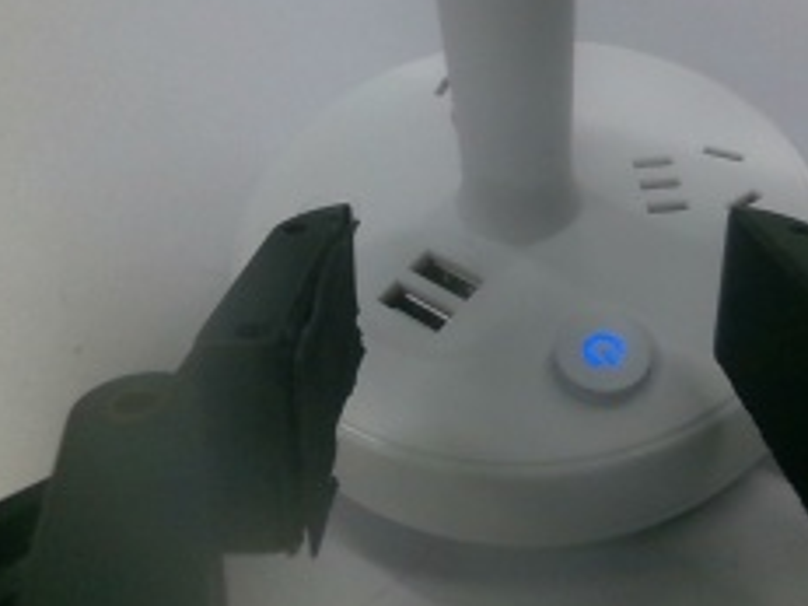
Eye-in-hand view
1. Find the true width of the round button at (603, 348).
15 mm
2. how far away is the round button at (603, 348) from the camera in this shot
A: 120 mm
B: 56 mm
A: 120 mm
